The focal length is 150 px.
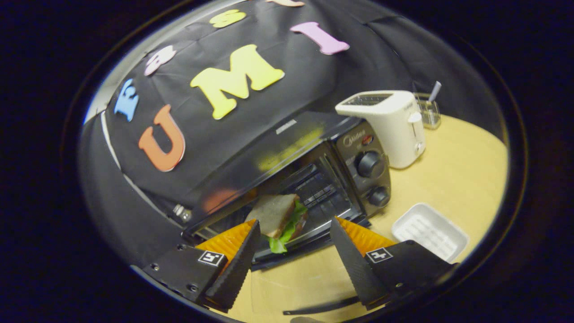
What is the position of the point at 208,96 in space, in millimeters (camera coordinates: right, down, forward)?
(-347, -334, 485)

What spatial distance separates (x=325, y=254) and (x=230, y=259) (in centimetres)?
19.9

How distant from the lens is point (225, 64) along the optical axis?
17.09 inches

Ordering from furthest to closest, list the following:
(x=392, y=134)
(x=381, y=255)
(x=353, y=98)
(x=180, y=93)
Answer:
(x=180, y=93) → (x=353, y=98) → (x=392, y=134) → (x=381, y=255)

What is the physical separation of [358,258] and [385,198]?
139 mm

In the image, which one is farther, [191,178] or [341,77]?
[191,178]

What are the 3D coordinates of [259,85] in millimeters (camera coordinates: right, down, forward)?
(-115, -358, 489)

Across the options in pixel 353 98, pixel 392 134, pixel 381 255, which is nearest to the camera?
pixel 381 255

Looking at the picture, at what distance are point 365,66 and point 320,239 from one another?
2.550 ft

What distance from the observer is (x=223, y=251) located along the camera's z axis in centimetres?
7.8

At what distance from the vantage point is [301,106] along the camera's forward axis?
52.2 centimetres

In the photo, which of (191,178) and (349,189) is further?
(191,178)

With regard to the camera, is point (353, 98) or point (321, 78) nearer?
point (353, 98)

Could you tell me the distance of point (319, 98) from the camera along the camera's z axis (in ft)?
1.672

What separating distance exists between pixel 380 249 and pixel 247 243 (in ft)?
0.335

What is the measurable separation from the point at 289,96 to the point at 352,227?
54.3 centimetres

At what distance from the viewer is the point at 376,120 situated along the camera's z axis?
0.235 metres

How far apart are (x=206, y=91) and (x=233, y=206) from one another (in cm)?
60.0

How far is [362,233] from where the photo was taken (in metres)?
0.100

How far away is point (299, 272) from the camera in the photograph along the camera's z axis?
19.7 centimetres

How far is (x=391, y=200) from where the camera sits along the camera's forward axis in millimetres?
215

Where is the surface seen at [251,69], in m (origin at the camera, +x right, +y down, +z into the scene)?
(-0.153, -0.449, 0.458)

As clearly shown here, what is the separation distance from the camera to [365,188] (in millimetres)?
174
